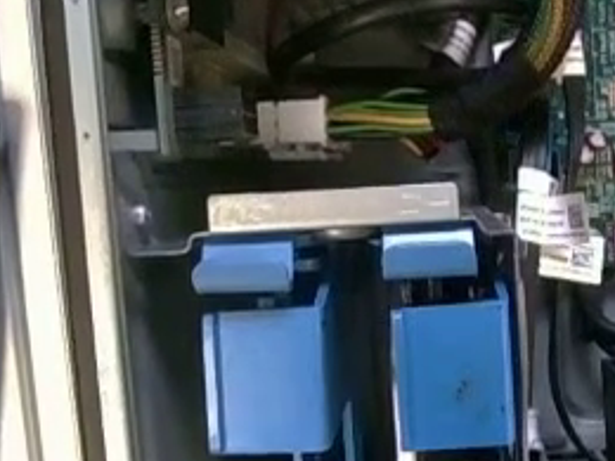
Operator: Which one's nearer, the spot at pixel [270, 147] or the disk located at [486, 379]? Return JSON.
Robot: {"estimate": "disk located at [486, 379]"}
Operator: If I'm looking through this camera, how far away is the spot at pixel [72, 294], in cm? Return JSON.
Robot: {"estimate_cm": 34.6}
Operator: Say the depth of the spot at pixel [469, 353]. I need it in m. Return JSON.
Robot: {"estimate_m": 0.164}
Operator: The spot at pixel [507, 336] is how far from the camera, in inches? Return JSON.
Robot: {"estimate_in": 6.5}
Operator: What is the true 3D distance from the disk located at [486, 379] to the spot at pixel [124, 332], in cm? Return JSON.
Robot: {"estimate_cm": 6.3}
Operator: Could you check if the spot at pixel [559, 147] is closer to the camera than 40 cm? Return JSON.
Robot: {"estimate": true}
